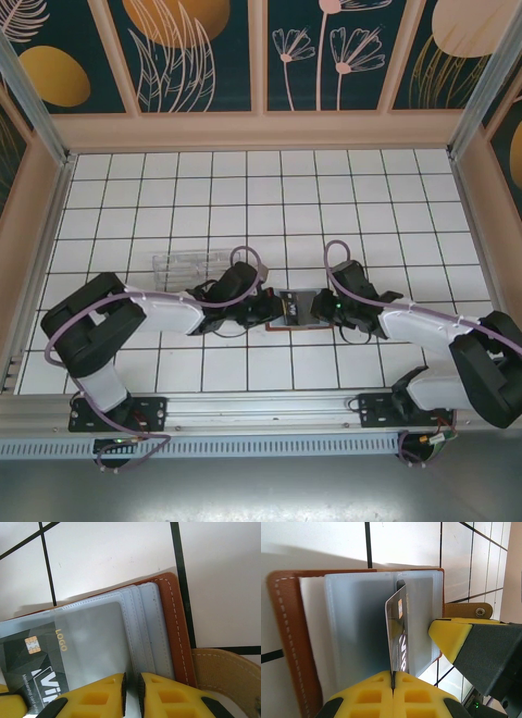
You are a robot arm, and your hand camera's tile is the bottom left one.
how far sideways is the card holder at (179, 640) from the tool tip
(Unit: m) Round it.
Right: 0.02 m
